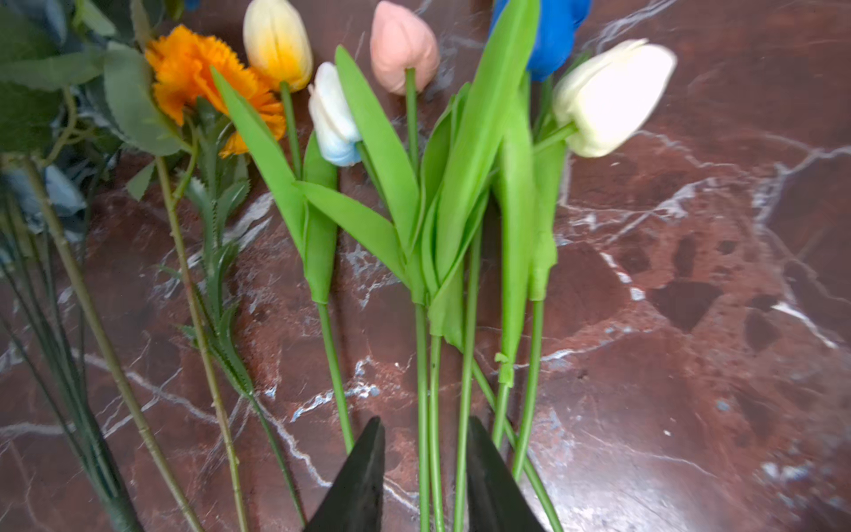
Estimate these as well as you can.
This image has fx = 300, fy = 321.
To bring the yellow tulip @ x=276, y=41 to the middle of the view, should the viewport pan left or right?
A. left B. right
A. left
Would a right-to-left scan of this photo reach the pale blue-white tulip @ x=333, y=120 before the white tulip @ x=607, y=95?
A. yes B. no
B. no
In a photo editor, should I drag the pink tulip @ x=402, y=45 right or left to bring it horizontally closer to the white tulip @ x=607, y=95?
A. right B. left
A. right
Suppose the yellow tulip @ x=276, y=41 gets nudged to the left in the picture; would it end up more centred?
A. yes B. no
B. no
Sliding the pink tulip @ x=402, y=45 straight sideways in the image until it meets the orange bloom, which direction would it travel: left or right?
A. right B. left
B. left
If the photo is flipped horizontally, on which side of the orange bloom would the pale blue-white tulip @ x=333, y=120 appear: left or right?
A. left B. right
A. left
